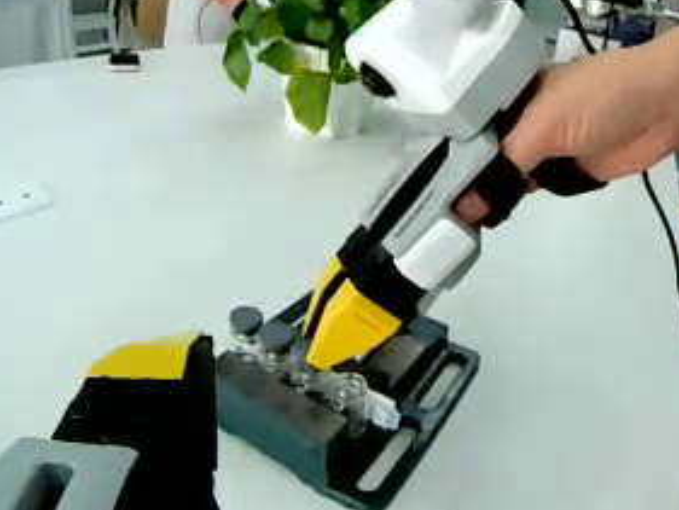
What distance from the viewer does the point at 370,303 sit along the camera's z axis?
229mm

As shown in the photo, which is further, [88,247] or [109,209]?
[109,209]

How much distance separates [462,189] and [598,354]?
232mm

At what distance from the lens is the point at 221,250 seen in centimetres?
45.4

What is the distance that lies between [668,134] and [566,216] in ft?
1.343

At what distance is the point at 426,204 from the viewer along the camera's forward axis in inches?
8.78

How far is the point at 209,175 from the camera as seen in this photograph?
0.588m

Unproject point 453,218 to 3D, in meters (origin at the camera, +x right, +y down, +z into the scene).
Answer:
(0.048, -0.015, 0.211)

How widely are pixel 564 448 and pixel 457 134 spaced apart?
0.205 m

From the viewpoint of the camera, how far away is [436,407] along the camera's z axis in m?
0.306

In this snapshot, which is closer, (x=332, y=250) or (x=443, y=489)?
(x=443, y=489)

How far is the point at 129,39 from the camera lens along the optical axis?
9.864 ft

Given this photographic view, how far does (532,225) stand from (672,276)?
171 millimetres

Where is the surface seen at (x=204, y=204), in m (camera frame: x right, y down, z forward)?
(-0.143, -0.047, 0.524)

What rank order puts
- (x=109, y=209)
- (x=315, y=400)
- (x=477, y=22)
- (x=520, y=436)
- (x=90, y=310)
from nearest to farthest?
(x=477, y=22), (x=315, y=400), (x=520, y=436), (x=90, y=310), (x=109, y=209)

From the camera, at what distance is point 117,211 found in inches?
19.01

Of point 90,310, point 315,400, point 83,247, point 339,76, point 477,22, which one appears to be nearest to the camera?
point 477,22

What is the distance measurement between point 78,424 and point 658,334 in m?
0.431

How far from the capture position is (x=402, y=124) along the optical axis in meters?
0.870

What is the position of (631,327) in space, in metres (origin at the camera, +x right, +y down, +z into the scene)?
(0.242, 0.074, 0.387)

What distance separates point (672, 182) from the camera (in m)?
0.695

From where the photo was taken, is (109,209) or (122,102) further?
(122,102)

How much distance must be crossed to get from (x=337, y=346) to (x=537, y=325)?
8.58 inches
